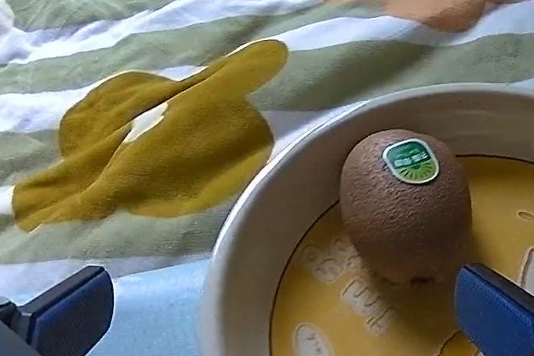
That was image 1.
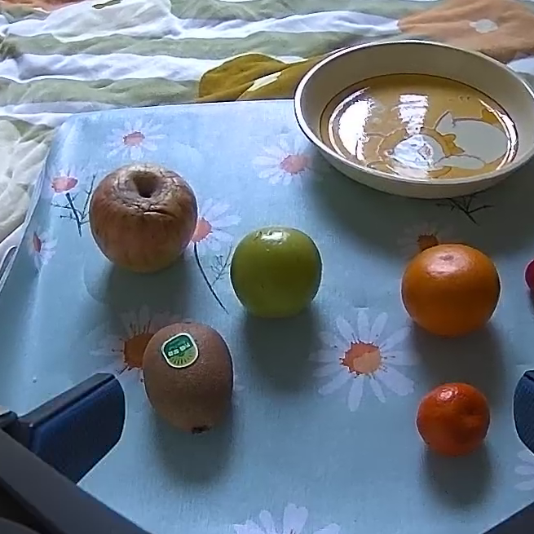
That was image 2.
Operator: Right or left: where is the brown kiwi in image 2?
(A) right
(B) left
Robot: B
